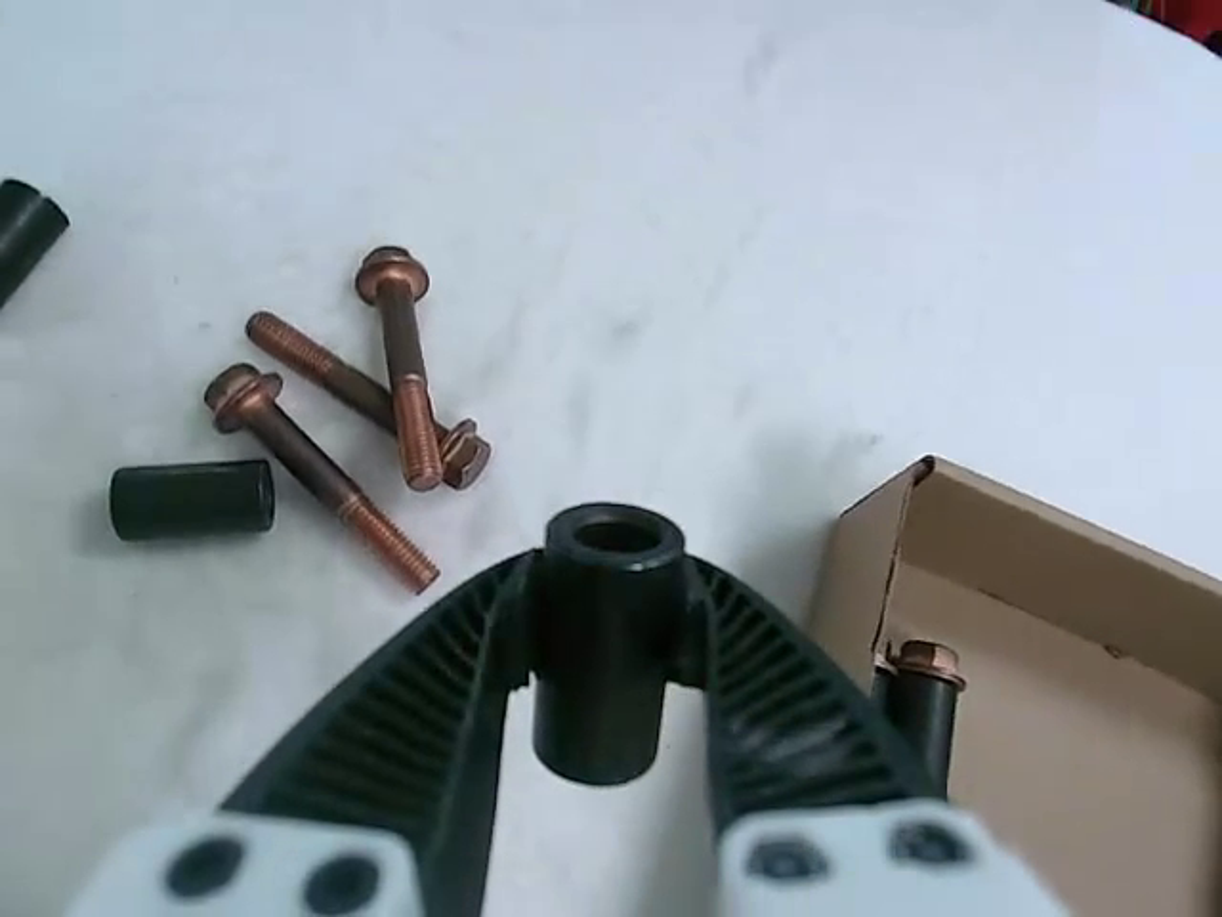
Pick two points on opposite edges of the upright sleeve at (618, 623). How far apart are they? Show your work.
Real span ≈ 4.2 cm
Edges: (613, 784), (623, 506)
Apparent span = √((623 - 613)² + (784 - 506)²) = 278 px
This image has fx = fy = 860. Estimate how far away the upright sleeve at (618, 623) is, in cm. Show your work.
Depth = focal length · real span / apparent span = 860 · 4.2 / 278 = 13.0 cm
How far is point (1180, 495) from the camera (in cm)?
31.7
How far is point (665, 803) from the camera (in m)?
0.227
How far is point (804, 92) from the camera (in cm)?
34.1
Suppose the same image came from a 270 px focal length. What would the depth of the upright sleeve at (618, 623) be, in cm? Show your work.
Depth = focal length · real span / apparent span = 270 · 4.2 / 278 = 4.1 cm
